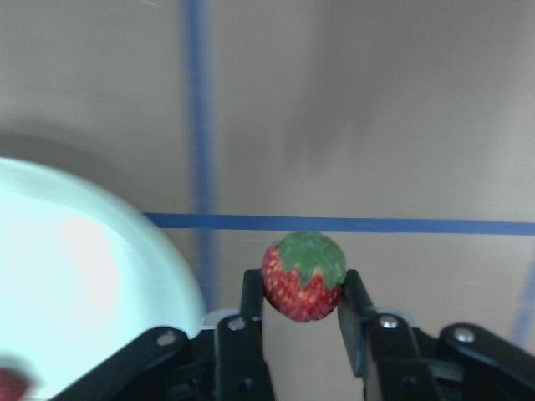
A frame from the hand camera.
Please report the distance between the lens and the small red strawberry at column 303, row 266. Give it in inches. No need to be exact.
6 in

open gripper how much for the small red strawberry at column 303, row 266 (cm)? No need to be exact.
3 cm

